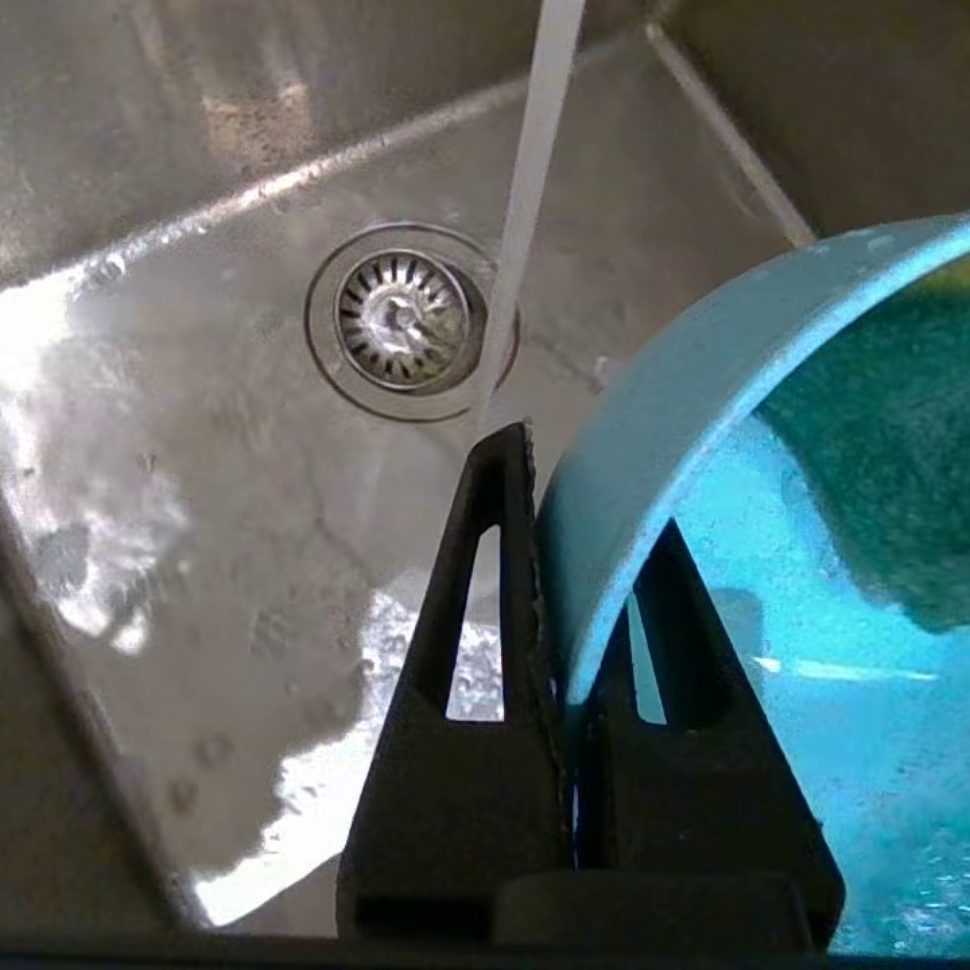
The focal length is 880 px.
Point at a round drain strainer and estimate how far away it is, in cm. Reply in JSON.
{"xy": [400, 307], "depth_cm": 47.1}
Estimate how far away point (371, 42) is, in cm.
42.0
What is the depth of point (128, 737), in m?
0.39
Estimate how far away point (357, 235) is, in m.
0.48
